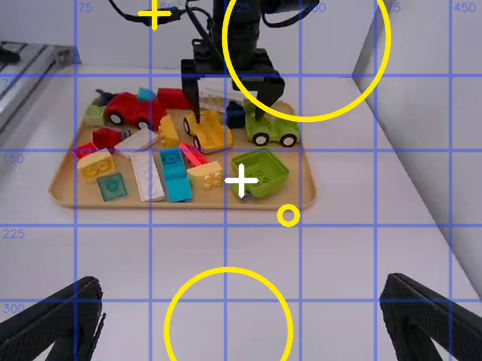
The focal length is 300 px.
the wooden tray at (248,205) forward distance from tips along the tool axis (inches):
11
